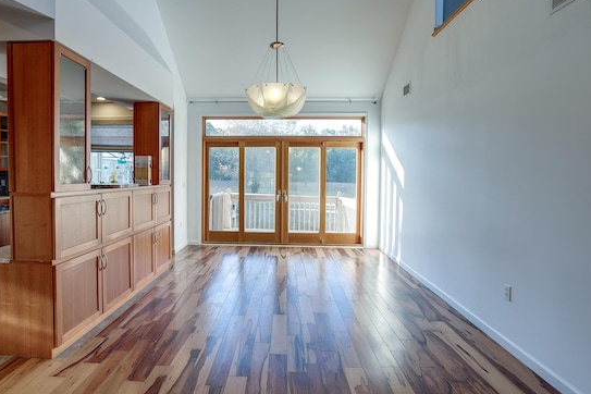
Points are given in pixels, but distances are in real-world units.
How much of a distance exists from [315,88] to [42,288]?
16.7ft

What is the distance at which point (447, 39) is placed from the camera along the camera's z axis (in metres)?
3.85

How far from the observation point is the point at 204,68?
568cm

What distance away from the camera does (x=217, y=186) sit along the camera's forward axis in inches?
260

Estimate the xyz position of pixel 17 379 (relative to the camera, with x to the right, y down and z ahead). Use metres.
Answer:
(-1.84, 1.21, 2.17)

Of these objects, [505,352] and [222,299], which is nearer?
[505,352]

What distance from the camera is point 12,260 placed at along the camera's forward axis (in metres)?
2.41

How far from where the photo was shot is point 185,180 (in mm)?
6316

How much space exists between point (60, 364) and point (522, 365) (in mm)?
3355

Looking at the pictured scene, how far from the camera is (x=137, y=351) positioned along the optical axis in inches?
102

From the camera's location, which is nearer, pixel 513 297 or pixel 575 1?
pixel 575 1

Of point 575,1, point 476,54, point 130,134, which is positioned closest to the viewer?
point 575,1

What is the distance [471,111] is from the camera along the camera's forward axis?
340 centimetres

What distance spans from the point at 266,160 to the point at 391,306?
3.75 m

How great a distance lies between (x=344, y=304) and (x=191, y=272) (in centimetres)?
223

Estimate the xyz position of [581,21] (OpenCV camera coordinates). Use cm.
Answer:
(174, -108, 219)

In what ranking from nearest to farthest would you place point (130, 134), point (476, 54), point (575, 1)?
point (575, 1)
point (476, 54)
point (130, 134)

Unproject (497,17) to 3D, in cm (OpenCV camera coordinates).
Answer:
(171, -152, 299)

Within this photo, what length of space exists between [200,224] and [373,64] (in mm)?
4237

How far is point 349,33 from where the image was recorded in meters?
5.16

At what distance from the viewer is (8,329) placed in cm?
243

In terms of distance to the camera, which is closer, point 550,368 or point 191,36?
point 550,368

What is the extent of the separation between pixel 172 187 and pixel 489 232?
4.54 m
